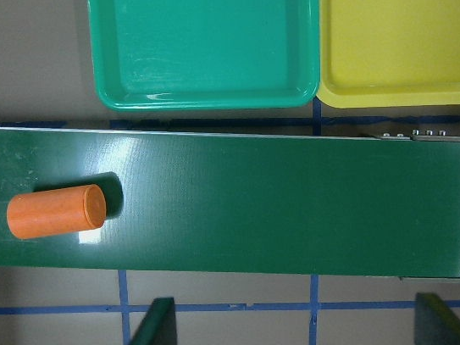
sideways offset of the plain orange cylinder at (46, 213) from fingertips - 22.7cm to the left
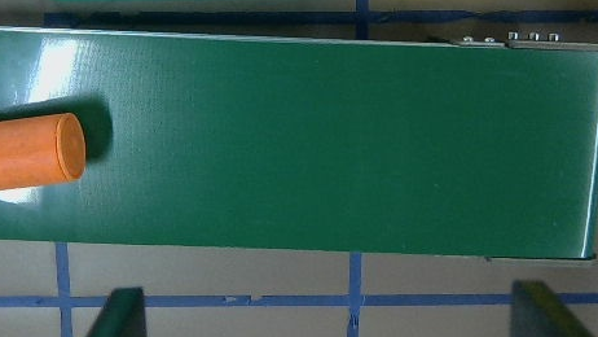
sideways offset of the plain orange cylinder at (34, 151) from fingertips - 17.0cm to the left
